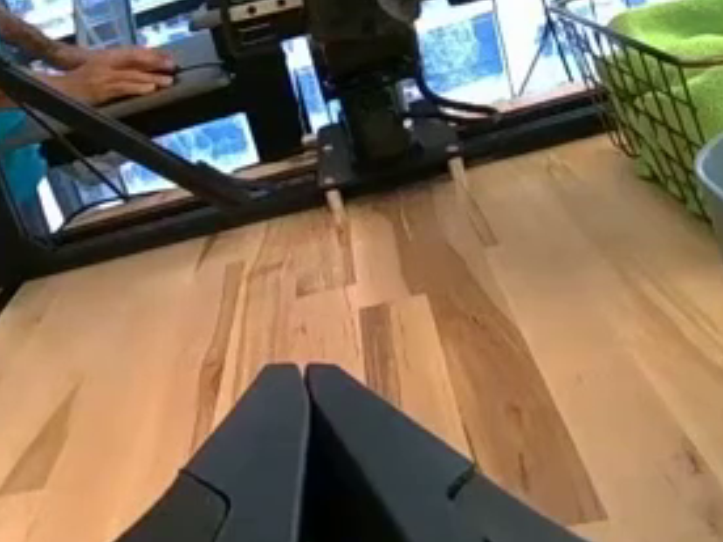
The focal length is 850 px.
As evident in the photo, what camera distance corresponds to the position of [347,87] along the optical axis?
732mm

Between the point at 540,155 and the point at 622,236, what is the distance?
194mm

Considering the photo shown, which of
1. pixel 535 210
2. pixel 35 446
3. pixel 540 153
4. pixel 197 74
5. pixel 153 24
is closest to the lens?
pixel 35 446

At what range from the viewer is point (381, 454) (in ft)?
0.263

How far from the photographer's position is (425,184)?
74.6cm

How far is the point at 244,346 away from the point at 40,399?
0.473 feet

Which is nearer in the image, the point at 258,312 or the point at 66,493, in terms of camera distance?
the point at 66,493

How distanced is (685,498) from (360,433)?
0.973ft

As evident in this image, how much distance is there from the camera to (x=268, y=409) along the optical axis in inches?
3.55

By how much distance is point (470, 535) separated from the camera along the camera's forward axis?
0.066 m

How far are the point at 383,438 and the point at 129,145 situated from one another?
27.77 inches

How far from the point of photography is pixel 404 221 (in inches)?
26.80

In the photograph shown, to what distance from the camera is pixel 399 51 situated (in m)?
0.710

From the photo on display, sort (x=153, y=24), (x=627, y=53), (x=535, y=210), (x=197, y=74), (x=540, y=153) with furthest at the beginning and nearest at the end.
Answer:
(x=153, y=24) → (x=197, y=74) → (x=540, y=153) → (x=535, y=210) → (x=627, y=53)

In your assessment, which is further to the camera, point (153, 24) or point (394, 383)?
point (153, 24)

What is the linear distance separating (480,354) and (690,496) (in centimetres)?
14.8

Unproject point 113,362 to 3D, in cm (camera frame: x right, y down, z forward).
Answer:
(-17.3, 6.4, 57.5)

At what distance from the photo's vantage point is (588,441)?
391mm

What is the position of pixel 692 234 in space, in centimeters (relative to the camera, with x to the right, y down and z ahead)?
(19.6, -2.2, 54.7)

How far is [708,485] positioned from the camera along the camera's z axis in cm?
35.1

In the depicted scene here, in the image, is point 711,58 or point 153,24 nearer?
point 711,58

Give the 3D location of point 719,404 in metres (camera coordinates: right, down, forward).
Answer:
(0.152, 0.058, 0.395)

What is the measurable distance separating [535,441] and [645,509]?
63 millimetres
